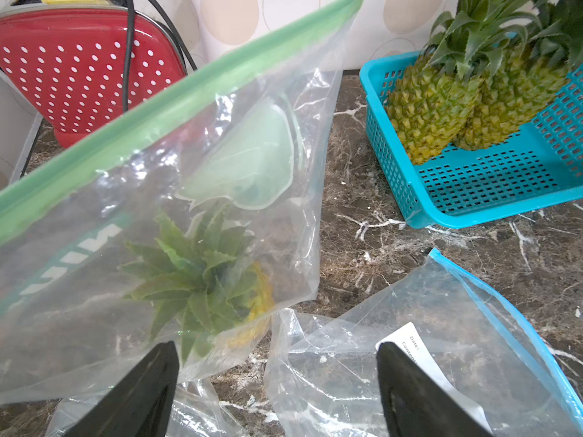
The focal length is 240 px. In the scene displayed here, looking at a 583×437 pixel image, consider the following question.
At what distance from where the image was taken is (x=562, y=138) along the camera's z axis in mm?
436

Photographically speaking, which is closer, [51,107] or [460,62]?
[460,62]

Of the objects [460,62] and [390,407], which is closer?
[390,407]

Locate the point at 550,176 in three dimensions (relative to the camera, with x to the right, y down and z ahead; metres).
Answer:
(0.426, -0.066, 0.438)

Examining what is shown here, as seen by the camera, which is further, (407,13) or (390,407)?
(407,13)

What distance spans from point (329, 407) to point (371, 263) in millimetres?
183

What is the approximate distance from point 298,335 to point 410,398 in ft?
0.906

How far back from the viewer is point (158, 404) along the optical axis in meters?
0.080

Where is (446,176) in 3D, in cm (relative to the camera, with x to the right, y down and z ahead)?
(25.9, -6.7, 43.3)

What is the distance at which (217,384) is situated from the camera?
30.5 cm

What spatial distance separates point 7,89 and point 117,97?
34.1cm

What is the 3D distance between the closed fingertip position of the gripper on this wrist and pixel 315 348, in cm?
26.0

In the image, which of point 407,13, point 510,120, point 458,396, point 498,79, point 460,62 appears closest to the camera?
point 460,62

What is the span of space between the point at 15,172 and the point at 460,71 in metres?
0.768

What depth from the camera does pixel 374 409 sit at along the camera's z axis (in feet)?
1.003

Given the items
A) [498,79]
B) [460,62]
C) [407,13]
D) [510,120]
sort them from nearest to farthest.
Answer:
[460,62] → [498,79] → [510,120] → [407,13]

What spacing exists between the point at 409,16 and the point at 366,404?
0.614m

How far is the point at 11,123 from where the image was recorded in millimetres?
452

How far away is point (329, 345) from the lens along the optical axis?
1.080 feet

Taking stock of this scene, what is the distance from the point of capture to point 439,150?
395mm

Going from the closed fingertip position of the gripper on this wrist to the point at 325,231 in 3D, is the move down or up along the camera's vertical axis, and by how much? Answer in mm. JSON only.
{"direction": "up", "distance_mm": 31}

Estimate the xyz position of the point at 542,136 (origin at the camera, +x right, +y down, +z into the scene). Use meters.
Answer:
(0.433, -0.133, 0.457)

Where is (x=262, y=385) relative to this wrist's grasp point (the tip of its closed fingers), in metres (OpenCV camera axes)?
(-0.031, 0.148, 0.213)

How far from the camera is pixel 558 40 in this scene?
299 millimetres

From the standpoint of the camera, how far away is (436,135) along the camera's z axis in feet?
1.180

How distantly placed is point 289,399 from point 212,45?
0.584 metres

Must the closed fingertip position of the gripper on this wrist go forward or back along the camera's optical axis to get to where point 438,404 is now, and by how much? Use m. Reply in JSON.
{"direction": "back", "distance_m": 0.028}
